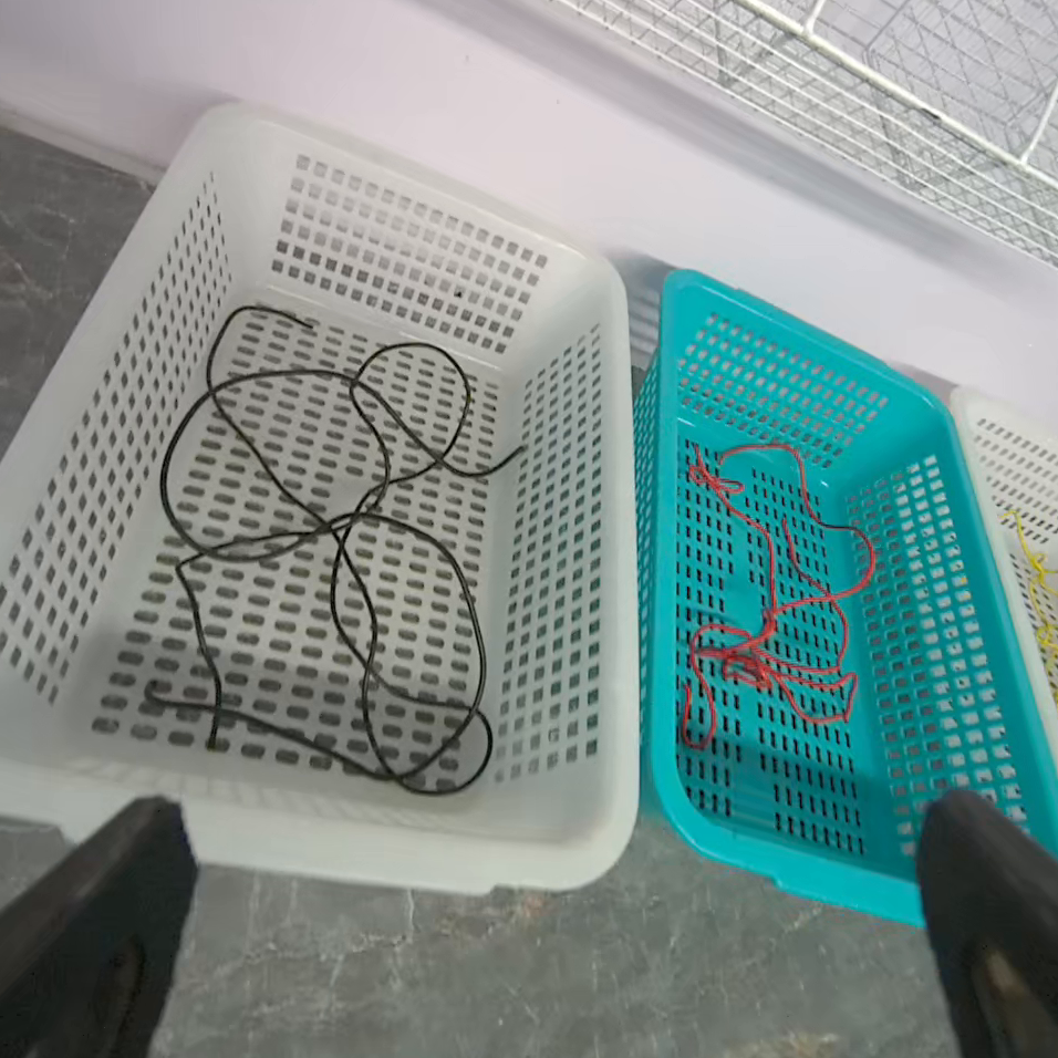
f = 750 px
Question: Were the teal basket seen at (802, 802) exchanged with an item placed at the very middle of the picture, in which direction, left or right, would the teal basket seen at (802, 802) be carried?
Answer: left

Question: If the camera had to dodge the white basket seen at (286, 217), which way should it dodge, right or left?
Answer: right

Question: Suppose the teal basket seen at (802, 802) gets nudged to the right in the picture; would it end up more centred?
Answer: no

